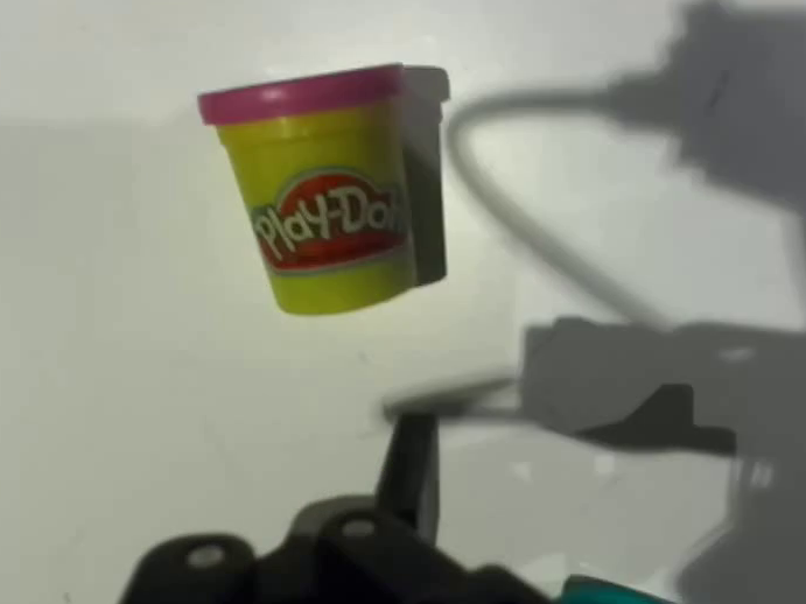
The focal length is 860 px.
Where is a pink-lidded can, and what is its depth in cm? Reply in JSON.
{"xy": [329, 206], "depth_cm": 19.9}
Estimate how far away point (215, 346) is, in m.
0.26
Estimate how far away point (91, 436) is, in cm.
26.6
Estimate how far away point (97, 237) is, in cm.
25.2
